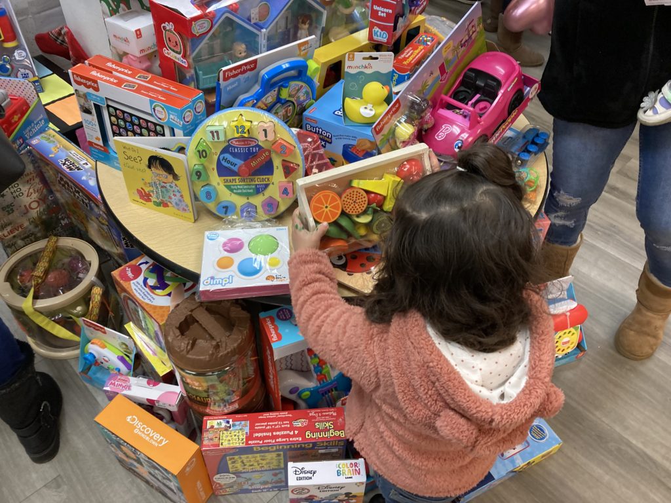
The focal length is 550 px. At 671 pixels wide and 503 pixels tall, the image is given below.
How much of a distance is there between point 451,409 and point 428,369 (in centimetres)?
7

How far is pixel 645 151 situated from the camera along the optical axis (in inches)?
50.2

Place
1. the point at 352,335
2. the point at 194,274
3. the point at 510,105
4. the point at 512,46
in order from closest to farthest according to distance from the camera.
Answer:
the point at 352,335
the point at 194,274
the point at 510,105
the point at 512,46

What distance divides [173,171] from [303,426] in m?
0.64

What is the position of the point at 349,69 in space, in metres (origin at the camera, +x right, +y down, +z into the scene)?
(0.03, -0.41, 1.25)

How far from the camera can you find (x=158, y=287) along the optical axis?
137 centimetres

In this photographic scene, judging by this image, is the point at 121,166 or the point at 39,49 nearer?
the point at 121,166

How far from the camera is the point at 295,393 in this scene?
1376mm

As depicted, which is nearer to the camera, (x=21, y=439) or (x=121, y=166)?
(x=121, y=166)

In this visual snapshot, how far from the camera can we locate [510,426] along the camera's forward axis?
791mm

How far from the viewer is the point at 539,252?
0.80 meters

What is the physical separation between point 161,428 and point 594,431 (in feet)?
3.88

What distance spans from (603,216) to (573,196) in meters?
0.89

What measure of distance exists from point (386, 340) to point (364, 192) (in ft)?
1.11

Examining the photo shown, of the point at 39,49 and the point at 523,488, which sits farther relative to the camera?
the point at 39,49

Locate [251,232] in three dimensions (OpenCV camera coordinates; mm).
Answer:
(-171, -38, 1123)

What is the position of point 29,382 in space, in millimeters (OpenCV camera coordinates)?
(-761, 325, 1366)

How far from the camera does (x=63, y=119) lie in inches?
68.7

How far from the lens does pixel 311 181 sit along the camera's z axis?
1012 millimetres

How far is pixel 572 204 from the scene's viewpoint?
144cm

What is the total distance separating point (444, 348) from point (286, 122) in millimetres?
740

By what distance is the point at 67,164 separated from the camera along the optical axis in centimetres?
158

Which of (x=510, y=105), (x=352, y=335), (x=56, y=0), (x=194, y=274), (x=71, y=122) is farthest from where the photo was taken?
(x=56, y=0)
